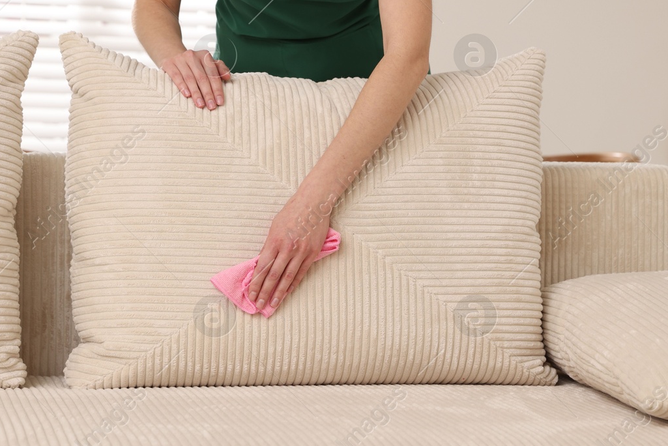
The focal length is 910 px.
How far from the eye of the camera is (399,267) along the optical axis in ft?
3.99

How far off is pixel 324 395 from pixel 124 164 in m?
0.40

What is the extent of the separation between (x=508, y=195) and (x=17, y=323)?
0.69 metres

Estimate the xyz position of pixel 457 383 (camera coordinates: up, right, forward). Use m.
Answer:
(-0.22, 0.17, 1.25)

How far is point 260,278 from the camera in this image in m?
1.16

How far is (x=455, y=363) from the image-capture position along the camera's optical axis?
1.23m

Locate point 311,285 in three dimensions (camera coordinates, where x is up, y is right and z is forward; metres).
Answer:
(-0.08, -0.03, 1.20)

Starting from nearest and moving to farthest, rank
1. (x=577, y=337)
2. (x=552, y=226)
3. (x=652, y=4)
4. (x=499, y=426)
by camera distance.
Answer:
(x=499, y=426), (x=577, y=337), (x=552, y=226), (x=652, y=4)

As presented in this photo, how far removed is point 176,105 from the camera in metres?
1.22

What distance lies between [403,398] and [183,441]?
1.04 feet

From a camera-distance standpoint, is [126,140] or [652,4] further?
[652,4]

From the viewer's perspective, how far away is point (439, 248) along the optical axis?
1.23m

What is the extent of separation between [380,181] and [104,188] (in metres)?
0.37

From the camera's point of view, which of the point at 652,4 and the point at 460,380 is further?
the point at 652,4

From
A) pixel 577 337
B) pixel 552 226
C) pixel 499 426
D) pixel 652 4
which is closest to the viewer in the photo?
pixel 499 426

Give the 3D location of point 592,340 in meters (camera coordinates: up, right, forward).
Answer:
(-0.15, 0.34, 1.19)

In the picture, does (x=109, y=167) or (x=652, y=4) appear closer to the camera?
(x=109, y=167)

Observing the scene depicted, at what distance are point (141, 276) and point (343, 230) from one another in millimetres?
270

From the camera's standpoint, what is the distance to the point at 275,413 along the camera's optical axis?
3.49 feet

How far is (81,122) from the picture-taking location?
1.24 m

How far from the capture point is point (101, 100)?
123 centimetres

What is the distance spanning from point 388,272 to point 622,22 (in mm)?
2385

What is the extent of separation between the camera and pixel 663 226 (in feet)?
4.83
